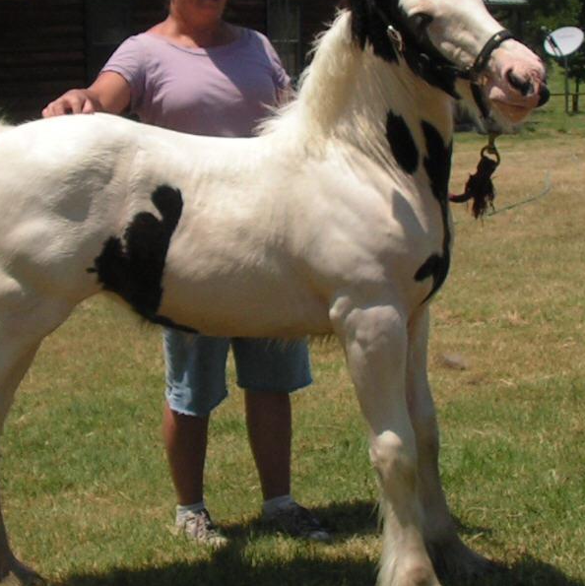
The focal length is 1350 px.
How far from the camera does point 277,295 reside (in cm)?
414

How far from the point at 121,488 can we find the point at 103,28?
15316 millimetres

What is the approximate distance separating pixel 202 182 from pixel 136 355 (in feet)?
12.5

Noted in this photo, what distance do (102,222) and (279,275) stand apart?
1.84 feet

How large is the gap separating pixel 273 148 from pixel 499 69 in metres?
0.78

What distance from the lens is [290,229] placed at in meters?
4.09

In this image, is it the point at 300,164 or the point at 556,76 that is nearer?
the point at 300,164

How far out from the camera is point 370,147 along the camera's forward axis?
163 inches

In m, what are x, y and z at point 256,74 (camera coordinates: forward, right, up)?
(4.81, -0.13, 0.78)

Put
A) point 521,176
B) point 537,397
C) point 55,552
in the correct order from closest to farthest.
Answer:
point 55,552 < point 537,397 < point 521,176

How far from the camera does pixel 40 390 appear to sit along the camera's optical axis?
7.12 m

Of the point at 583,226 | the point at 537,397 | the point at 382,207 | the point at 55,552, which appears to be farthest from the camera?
the point at 583,226

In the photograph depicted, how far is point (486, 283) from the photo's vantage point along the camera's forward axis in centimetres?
989

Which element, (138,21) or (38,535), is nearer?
(38,535)

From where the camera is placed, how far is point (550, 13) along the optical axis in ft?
207

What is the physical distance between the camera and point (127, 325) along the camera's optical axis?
8433 mm

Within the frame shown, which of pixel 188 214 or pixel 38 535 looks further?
pixel 38 535

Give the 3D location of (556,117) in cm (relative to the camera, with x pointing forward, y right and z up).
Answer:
(3348, 650, 432)

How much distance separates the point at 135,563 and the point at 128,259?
1.22 m

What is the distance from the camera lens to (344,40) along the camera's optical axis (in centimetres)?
417

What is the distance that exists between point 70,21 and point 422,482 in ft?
52.5

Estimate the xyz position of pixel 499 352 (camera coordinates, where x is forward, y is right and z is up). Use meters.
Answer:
(7.78, 1.18, -0.33)

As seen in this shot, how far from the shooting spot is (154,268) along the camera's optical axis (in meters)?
4.12
